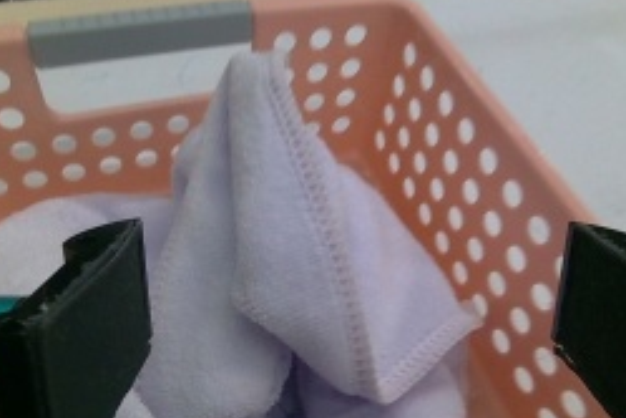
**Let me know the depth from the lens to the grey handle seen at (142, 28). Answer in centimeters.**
Looks like 19.1 centimeters.

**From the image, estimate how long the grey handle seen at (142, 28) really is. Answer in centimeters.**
I'd put the grey handle seen at (142, 28) at 8.0 centimeters.

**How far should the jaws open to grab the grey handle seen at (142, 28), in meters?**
About 0.014 meters across.

